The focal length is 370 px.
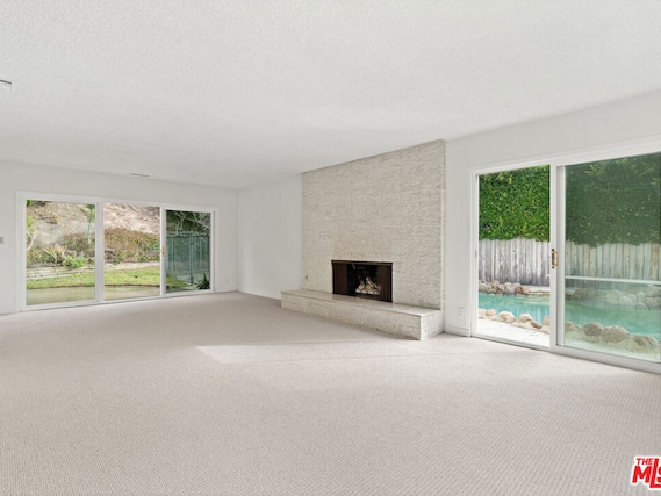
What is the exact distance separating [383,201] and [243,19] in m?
3.51

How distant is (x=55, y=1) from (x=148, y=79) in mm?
931

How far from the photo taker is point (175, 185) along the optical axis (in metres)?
7.46

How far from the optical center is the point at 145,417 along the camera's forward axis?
7.36 feet

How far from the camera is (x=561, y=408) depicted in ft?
8.28

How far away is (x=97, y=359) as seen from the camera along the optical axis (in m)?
3.35

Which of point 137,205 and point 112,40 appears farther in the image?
point 137,205

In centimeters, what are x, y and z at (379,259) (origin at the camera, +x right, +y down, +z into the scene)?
(70, 17, 540)

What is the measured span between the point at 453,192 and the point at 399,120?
1.23m

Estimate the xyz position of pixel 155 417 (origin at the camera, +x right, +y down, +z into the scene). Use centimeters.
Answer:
(-109, 105, 225)

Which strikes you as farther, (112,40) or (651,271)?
(651,271)

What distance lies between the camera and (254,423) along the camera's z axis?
2205 mm

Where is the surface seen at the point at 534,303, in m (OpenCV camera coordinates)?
(3.74, 1.02, 6.96)

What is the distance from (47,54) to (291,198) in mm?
4767

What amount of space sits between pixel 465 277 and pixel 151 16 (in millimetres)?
3894

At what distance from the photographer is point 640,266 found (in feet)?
11.1

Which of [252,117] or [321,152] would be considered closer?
[252,117]

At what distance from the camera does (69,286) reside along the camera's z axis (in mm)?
6234

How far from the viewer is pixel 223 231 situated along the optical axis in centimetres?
822

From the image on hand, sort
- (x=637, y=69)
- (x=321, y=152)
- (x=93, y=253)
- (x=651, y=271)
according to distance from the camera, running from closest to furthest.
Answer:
(x=637, y=69), (x=651, y=271), (x=321, y=152), (x=93, y=253)

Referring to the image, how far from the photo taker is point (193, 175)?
674cm

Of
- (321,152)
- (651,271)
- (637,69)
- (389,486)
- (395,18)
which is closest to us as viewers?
(389,486)

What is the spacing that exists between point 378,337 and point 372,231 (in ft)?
5.68
